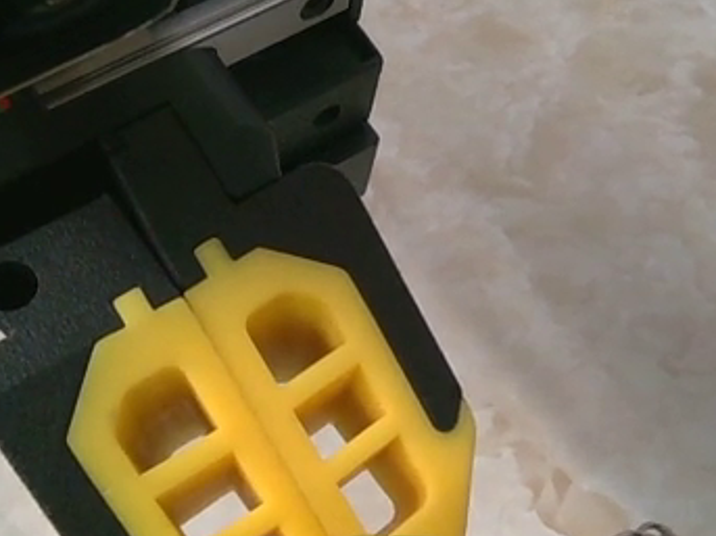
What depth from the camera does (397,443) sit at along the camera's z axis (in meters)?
0.107

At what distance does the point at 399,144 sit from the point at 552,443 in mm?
217

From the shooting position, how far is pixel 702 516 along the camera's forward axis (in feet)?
0.992

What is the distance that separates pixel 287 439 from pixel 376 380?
0.014m

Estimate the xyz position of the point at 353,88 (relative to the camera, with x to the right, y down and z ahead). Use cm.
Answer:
(-0.1, -3.0, 13.9)

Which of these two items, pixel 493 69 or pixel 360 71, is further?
pixel 493 69

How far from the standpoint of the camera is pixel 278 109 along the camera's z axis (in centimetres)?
13.3

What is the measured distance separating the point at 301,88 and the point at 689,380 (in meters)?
0.266

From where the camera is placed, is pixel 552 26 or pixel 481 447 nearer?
pixel 481 447

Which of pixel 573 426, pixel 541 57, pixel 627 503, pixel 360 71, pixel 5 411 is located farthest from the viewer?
pixel 541 57

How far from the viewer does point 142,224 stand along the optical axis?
9.9 centimetres

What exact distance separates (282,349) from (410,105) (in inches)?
16.39

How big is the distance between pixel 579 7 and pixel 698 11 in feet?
0.246

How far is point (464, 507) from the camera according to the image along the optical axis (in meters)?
0.108

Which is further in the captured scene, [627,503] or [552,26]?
[552,26]

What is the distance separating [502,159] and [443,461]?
369 mm

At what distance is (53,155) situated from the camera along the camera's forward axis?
0.097m

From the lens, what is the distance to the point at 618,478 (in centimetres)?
32.0

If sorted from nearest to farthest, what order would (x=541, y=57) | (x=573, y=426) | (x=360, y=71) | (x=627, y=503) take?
1. (x=360, y=71)
2. (x=627, y=503)
3. (x=573, y=426)
4. (x=541, y=57)

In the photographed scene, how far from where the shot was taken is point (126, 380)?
0.315ft

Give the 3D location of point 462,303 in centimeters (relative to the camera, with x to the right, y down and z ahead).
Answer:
(5.1, 1.7, 39.7)

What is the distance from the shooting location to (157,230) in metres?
0.099

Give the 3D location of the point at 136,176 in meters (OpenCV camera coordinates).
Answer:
(-0.026, -0.011, 0.099)
